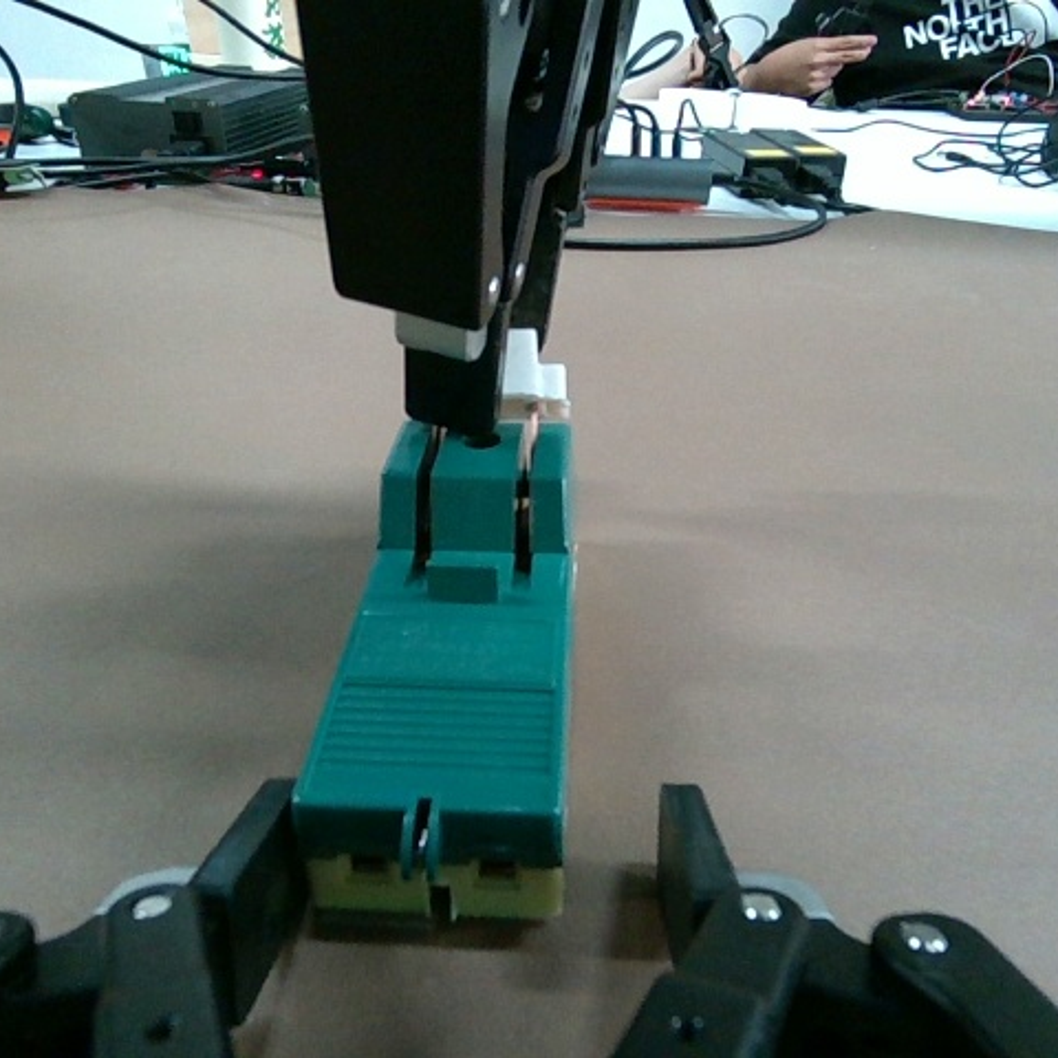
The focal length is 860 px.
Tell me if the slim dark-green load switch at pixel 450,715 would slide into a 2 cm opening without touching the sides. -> No
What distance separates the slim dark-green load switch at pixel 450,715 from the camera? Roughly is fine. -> 15 cm
